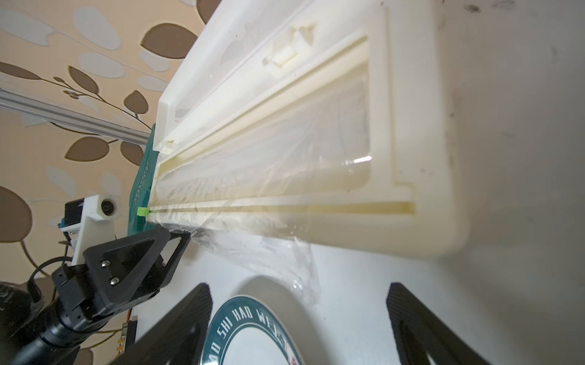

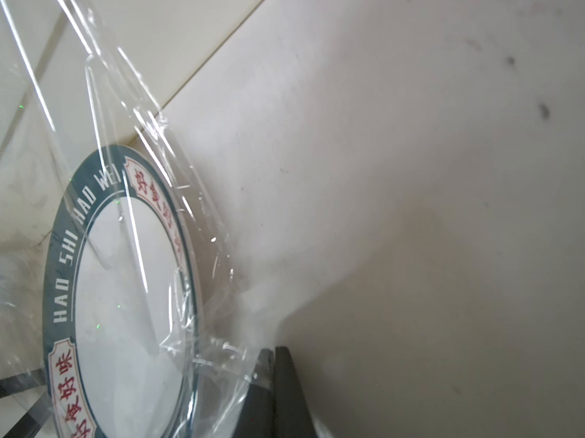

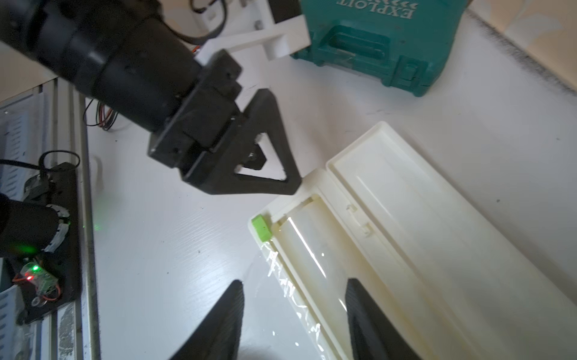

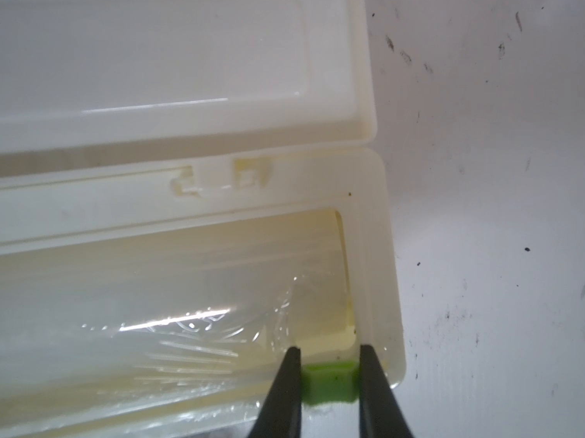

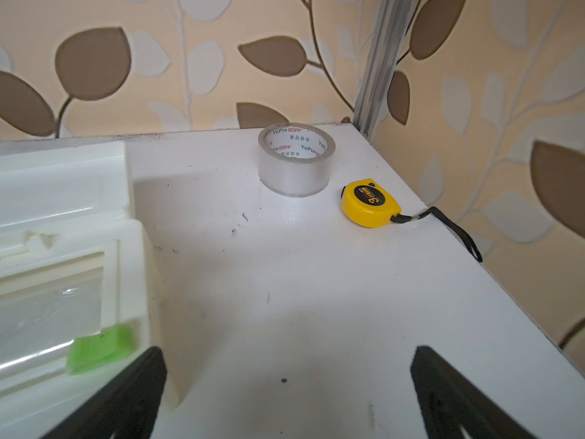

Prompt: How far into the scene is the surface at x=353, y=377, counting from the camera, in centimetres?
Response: 18.6

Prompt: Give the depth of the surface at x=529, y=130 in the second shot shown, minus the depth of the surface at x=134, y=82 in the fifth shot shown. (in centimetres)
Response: -30.5

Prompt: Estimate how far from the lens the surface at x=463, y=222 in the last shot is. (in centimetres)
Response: 31.7

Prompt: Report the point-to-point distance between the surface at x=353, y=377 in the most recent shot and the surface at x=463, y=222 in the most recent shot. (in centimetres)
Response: 23.2

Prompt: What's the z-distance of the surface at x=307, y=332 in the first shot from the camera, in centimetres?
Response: 15.3

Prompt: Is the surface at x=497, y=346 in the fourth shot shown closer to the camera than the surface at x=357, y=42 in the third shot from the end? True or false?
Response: True.

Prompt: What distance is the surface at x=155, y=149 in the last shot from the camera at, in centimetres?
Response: 37.3

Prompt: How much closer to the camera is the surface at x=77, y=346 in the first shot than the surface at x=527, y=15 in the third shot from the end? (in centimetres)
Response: 5.5

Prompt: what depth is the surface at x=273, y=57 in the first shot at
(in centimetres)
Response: 13.2

